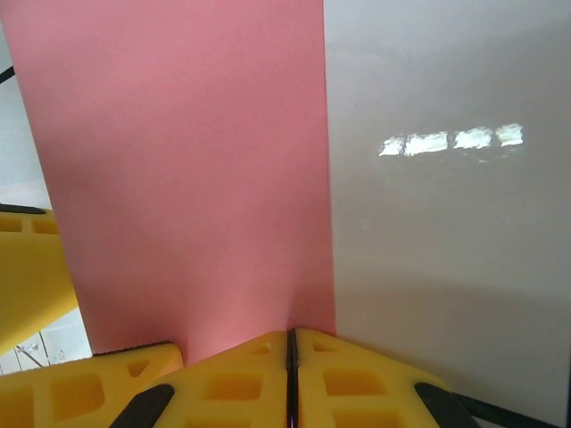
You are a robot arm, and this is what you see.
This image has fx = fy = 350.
How far apart are the spot at pixel (x=551, y=144) and the spot at pixel (x=521, y=349) in real space, point to point?
Answer:
About 35 mm
how far away is the spot at pixel (x=458, y=241) from the spot at pixel (x=137, y=209)
Answer:
About 83 mm
Can you measure the spot at pixel (x=332, y=349) to the spot at pixel (x=217, y=177)?
Answer:
About 49 mm
Looking at this photo, would you say the spot at pixel (x=217, y=177) is nearer to the camera than the spot at pixel (x=458, y=241)? Answer yes or no.
Answer:
No
How far away does the spot at pixel (x=202, y=354) sit from the point where this was shot?
Answer:
About 106 mm
how far away is the spot at pixel (x=521, y=349) from the camera in this shot
Answer:
About 61 mm
which is deeper the spot at pixel (x=551, y=144) or the spot at pixel (x=332, y=349)
Answer:
The spot at pixel (x=332, y=349)
